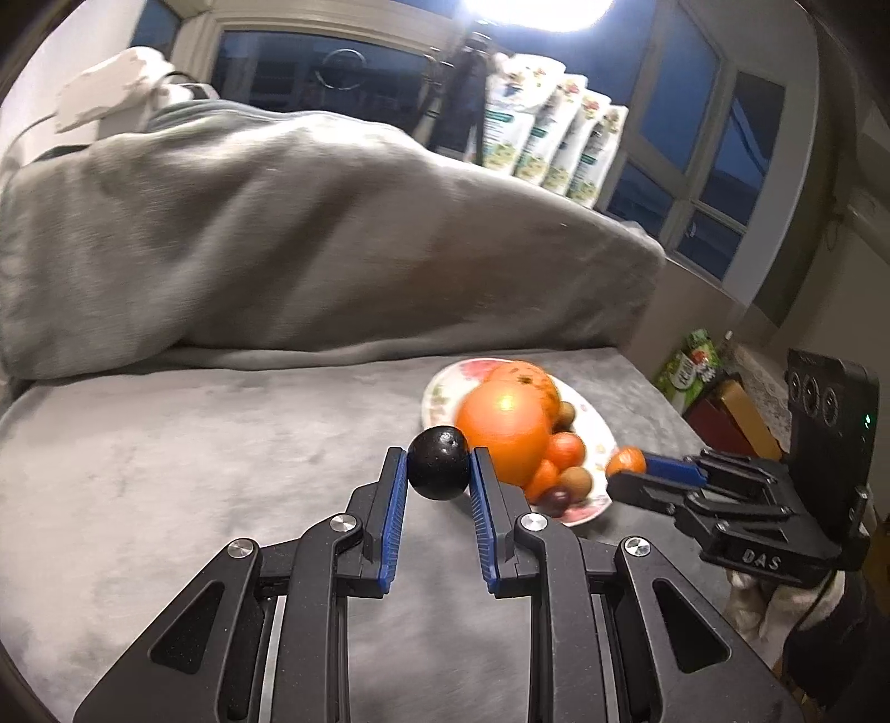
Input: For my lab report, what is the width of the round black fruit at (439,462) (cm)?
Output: 2.1
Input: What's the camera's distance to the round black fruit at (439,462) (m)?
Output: 0.111
